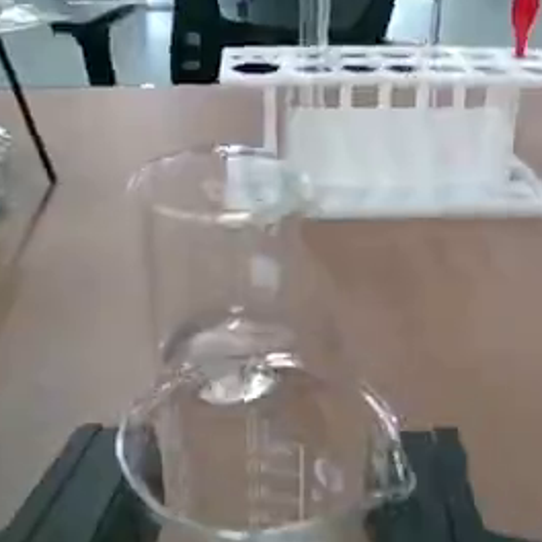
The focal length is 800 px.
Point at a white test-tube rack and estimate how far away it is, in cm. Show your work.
Location: (395, 130)
Endpoints: (396, 46), (398, 216)
Size in the image = √((398 − 396)² + (216 − 46)²) = 170 px
Real size ≈ 11.6 cm
Distance from the camera = focal length × real size / size in the image = 800 × 11.6 / 170 = 54.6 cm
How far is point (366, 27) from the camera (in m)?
1.459
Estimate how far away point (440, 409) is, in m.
0.361
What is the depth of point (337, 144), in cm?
52.8
